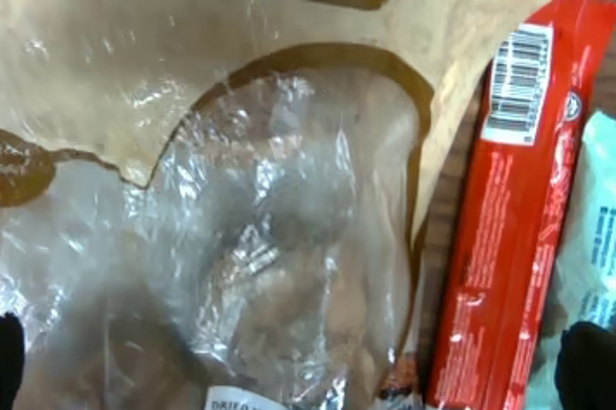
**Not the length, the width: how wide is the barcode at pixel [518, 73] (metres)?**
0.016 metres

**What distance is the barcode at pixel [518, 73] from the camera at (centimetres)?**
14.8 centimetres

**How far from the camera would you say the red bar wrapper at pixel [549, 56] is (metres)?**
0.148 metres

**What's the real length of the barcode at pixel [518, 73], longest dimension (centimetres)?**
3.1 centimetres

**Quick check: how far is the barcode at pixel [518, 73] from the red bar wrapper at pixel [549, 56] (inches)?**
0.4 inches

